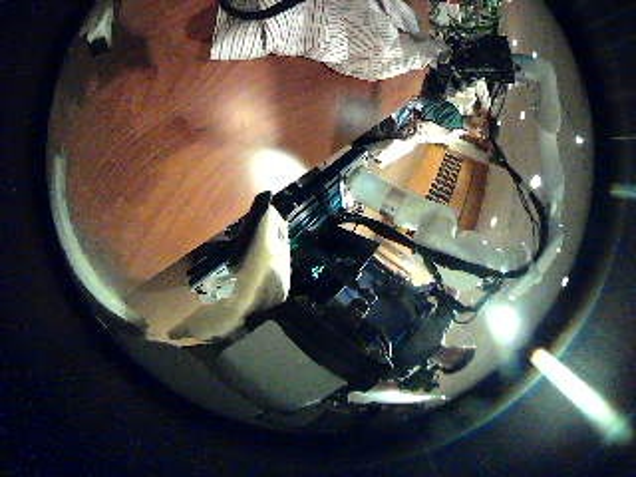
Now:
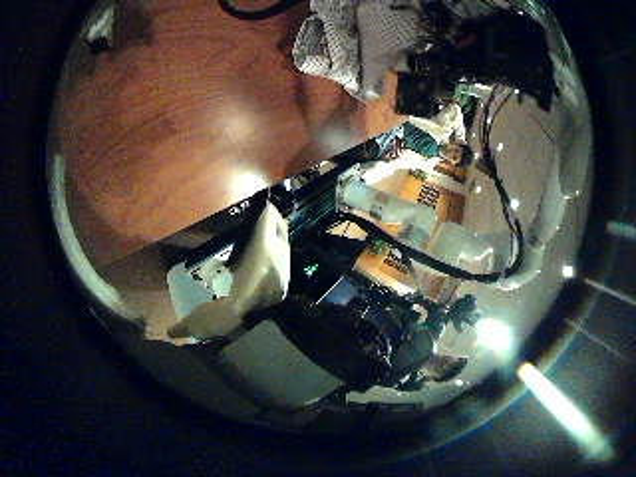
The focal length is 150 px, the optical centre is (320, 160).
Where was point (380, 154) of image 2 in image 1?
[396, 131]
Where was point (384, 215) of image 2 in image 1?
[397, 215]
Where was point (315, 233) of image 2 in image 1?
[320, 232]
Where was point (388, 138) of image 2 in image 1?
[405, 111]
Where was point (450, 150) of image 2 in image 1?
[474, 122]
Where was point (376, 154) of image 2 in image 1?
[392, 132]
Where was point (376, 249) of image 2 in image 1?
hidden
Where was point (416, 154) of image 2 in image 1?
[437, 126]
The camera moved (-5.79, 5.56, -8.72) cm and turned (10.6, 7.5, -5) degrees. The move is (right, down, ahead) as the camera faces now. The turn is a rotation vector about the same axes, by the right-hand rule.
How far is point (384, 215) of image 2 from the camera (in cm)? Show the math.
In image 1: (397, 215)
Lens distortion: too large to triangulate
Estimated depth ≈ 41.9 cm
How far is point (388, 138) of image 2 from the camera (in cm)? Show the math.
In image 1: (405, 111)
Lens distortion: too large to triangulate
Estimated depth ≈ 91.9 cm
